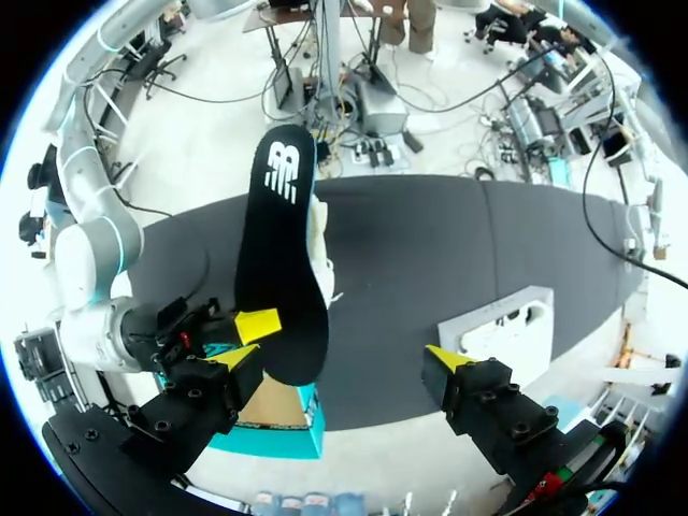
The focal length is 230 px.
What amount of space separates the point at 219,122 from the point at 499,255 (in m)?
1.916

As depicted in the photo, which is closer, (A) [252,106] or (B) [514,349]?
(B) [514,349]

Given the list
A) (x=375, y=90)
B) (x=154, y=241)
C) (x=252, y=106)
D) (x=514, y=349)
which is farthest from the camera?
(x=252, y=106)

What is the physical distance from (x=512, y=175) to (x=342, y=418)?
1897mm

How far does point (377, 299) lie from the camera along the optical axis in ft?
1.805

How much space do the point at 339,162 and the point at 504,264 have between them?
98.5 cm

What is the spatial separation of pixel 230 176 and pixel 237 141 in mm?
280

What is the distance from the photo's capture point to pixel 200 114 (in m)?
1.293

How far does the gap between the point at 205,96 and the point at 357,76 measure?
138.4cm

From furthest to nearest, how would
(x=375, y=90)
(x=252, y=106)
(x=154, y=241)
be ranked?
(x=252, y=106), (x=375, y=90), (x=154, y=241)

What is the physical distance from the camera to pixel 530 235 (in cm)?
55.6

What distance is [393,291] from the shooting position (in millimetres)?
550

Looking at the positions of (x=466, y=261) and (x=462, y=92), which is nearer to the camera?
(x=466, y=261)

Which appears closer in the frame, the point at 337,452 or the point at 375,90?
the point at 337,452

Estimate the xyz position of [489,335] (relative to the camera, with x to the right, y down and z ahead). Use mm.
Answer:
(355, 176, 454)

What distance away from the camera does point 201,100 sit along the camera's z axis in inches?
49.74

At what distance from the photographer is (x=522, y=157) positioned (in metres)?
1.258

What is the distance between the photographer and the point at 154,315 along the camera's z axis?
542mm

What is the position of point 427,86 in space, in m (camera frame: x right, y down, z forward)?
(0.657, -1.410, 1.306)

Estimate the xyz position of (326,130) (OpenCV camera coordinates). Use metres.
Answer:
(-0.105, -0.764, 1.140)

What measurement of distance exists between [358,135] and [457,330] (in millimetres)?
1150

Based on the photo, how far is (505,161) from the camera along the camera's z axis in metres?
1.309

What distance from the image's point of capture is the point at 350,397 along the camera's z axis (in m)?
0.552
